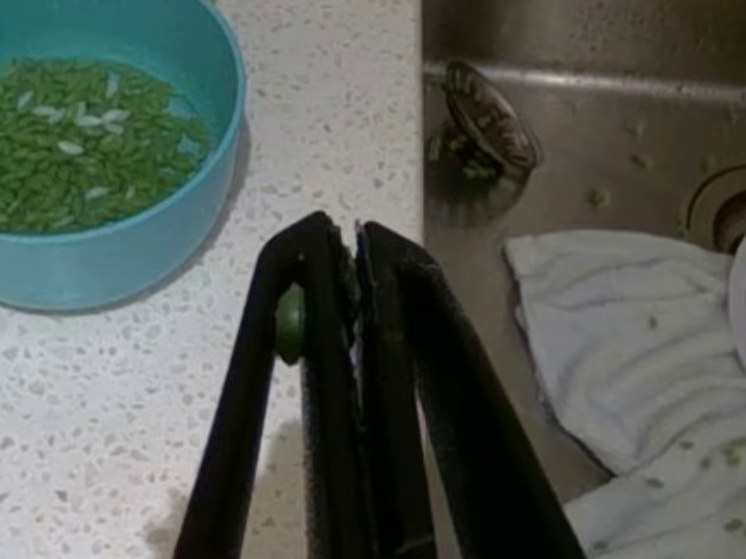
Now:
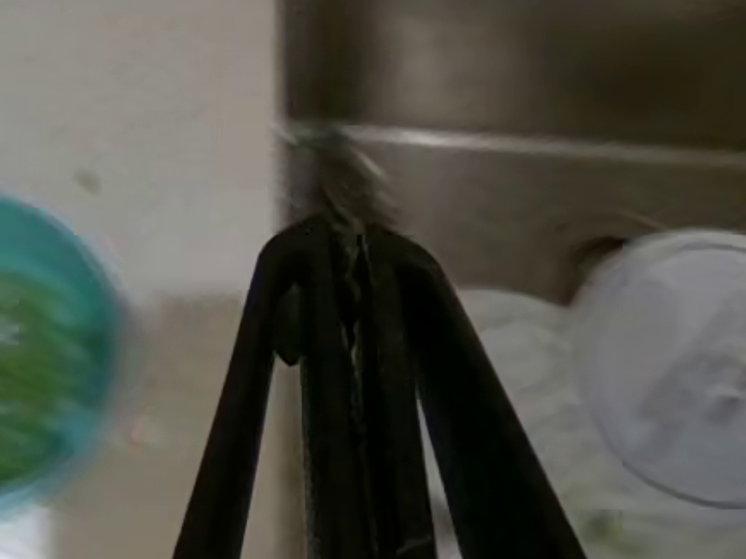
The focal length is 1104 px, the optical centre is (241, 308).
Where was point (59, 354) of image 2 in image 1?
[170, 147]
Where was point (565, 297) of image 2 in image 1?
[721, 243]
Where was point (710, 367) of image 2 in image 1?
out of view
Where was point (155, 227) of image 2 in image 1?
[281, 43]
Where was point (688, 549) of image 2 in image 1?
out of view
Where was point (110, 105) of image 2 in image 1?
out of view
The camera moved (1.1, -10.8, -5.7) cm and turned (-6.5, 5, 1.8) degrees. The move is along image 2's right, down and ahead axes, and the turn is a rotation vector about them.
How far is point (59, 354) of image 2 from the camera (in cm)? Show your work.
Match in image 1: (170, 147)
Lens distortion: small
Without the rotation = (170, 147) rotated by (6.5, -5, -1.8) degrees = (62, 18)
Disparity in y = 18 - 354 = -336 px
Pixels from centre = 18 - 308 = -290 px
Depth = (focal length * move down - pixels from centre * move ahead) / disparity = (1104 * (-10.8) - (-290) * (-5.7)) / (-336) = (-11923.2 - 1653) / (-336) = -13576.2 / (-336) = 40.4 cm
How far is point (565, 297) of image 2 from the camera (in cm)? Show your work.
Match in image 1: (721, 243)
Lens distortion: small
Without the rotation = (721, 243) rotated by (6.5, -5, -1.8) degrees = (612, 107)
Disparity in y = 107 - 297 = -190 px
Pixels from centre = 107 - 308 = -201 px
Depth = (focal length * move down - pixels from centre * move ahead) / disparity = (1104 * (-10.8) - (-201) * (-5.7)) / (-190) = (-11923.2 - 1145.7) / (-190) = -13068.9 / (-190) = 68.8 cm
